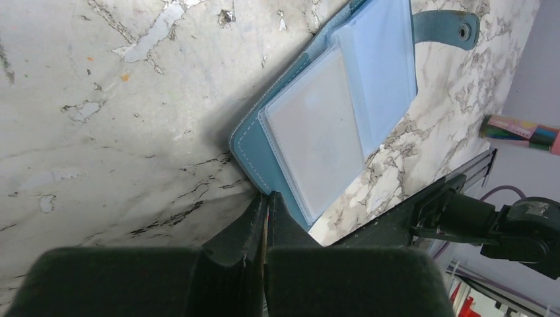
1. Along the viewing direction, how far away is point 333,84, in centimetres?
15.0 centimetres
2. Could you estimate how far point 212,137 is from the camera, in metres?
0.120 metres
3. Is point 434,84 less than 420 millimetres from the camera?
yes
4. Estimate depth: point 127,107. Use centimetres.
9.3 centimetres
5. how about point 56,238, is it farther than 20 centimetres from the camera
no
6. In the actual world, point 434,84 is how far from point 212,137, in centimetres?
24.2 centimetres
